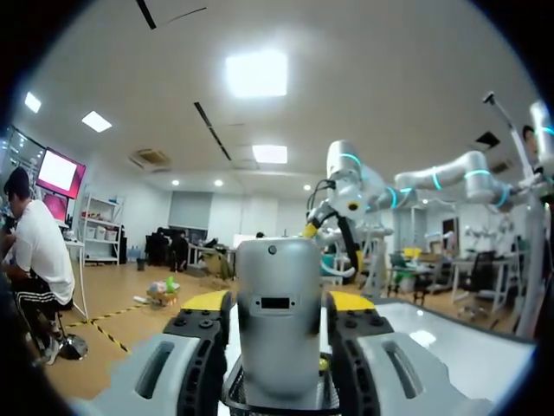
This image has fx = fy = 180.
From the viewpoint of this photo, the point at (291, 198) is 5.20 m away.
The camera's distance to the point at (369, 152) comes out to 2.88 m.
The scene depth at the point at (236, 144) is 3.00 m.
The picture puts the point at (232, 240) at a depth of 4.92 m.
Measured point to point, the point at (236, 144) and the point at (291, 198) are 2.57 m apart.
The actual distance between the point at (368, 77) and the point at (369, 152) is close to 1.69 m.
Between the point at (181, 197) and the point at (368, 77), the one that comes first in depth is the point at (368, 77).
